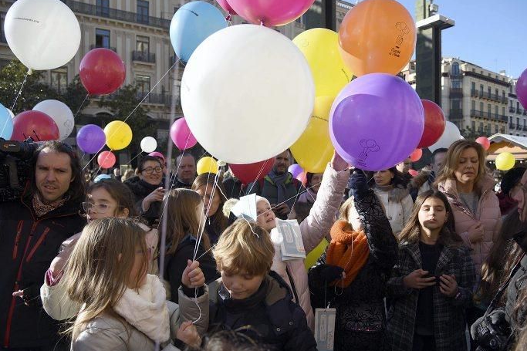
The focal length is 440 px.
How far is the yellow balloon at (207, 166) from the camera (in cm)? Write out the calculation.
Edge pixels: (196, 166), (218, 166)
Physical span ≈ 35.9 cm
Span in pixels = 218 - 196 = 22 px
Depth = focal length × physical span / span in pixels = 440 × 35.9 / 22 = 718.0 cm
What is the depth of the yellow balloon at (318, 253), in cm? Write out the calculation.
Edge pixels: (327, 238), (305, 267)
Physical span ≈ 25.8 cm
Span in pixels = √((327 - 305)² + (267 - 238)²) = 36 px
Depth = focal length × physical span / span in pixels = 440 × 25.8 / 36 = 315.3 cm
